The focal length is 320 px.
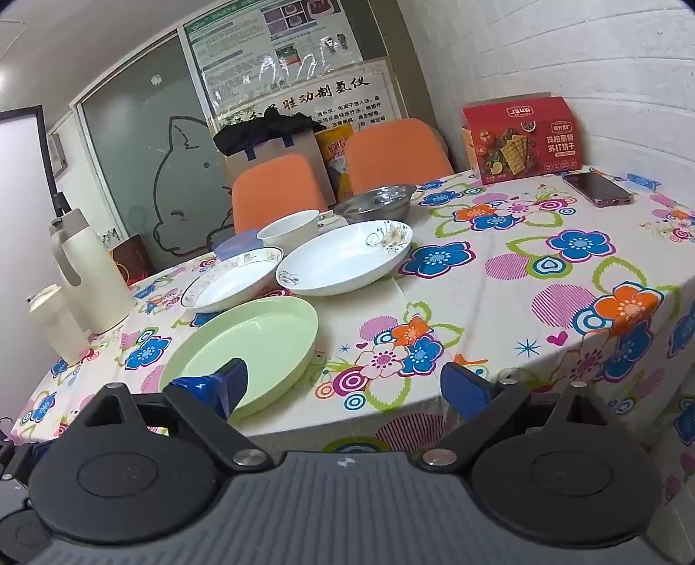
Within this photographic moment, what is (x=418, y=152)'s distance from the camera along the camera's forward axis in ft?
3.535

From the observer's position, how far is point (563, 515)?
0.033 meters

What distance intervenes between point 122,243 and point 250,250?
4.993 ft

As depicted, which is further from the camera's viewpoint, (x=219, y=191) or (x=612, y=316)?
(x=219, y=191)

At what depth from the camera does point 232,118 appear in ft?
4.605

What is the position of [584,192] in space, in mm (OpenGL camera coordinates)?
(364, 143, -389)

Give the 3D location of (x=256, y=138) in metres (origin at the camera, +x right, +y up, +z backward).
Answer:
(-0.407, 0.643, -1.284)

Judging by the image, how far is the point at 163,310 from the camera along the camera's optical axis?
518 mm

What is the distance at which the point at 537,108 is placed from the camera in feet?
1.568

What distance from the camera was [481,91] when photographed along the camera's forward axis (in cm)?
83.8

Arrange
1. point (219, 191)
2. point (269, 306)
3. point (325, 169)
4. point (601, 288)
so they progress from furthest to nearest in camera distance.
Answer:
point (219, 191)
point (325, 169)
point (269, 306)
point (601, 288)

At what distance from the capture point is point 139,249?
5.351 feet

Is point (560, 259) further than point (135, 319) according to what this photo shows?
No

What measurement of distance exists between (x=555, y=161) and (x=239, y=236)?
646mm

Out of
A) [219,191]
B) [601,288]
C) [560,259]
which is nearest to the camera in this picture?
[601,288]

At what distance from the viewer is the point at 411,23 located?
43.67 inches

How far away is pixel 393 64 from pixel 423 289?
1.442m

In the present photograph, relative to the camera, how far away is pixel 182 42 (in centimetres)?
116.2

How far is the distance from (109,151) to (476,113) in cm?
198.6

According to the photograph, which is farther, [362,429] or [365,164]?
[365,164]

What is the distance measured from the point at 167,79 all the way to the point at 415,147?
1.371 m

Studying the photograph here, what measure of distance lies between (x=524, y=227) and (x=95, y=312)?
2.496 ft

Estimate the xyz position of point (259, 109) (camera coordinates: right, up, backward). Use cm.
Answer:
(-44.1, 86.5, -139.0)
